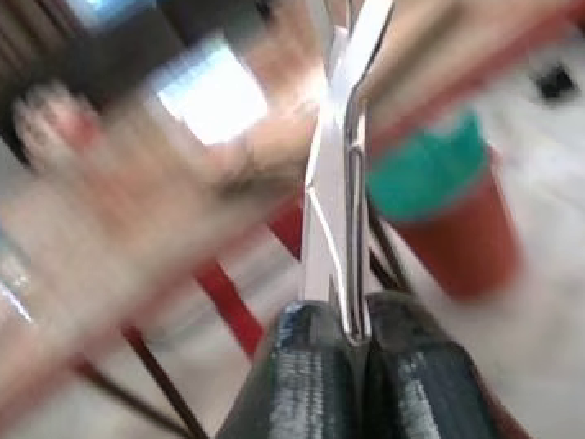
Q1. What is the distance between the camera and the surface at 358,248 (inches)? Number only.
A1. 3.7

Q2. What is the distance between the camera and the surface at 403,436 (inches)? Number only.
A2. 2.5

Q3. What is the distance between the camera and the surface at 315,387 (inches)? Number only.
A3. 2.6

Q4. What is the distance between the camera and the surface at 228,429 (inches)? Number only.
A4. 2.6

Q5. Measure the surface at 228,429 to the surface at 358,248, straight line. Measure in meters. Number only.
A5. 0.037

